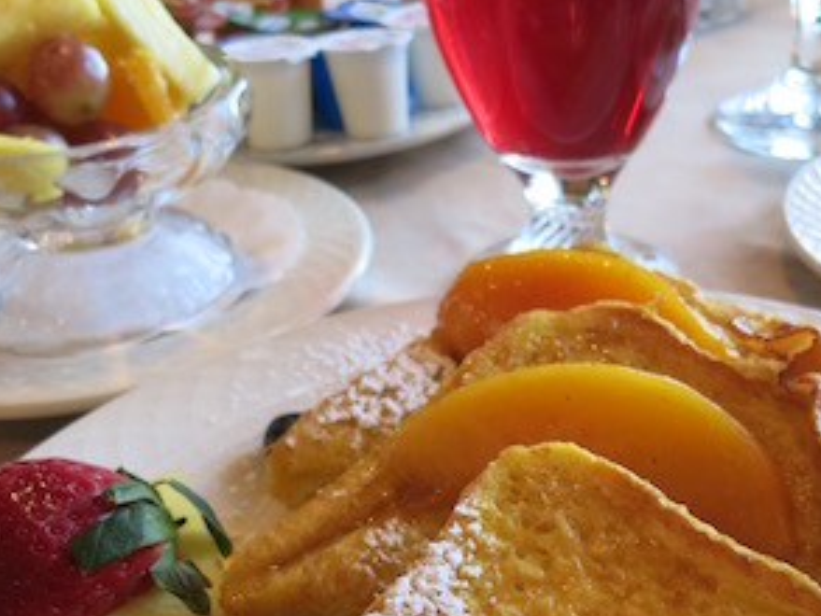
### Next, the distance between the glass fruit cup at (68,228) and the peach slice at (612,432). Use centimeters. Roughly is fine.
15 cm.

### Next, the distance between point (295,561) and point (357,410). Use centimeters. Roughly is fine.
4 cm.

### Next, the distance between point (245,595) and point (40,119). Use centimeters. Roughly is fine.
14 cm.

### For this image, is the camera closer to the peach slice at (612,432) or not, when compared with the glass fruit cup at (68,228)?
Yep.

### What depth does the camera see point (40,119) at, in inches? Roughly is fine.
15 in.

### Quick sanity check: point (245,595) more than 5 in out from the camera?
Yep.

